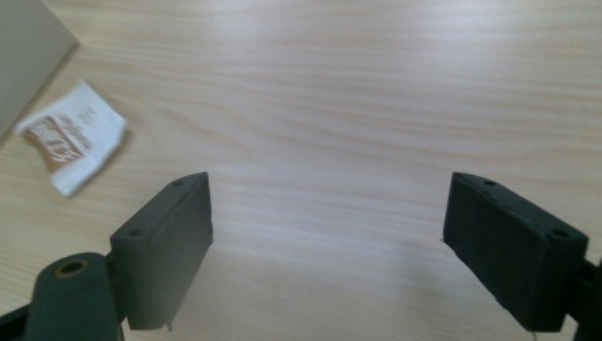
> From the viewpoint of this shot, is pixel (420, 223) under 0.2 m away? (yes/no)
Yes
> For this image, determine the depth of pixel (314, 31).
19.6 cm
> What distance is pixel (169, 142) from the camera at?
17.3 cm
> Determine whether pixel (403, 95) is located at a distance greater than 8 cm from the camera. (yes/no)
Yes
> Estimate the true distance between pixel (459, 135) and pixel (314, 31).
10.9 cm
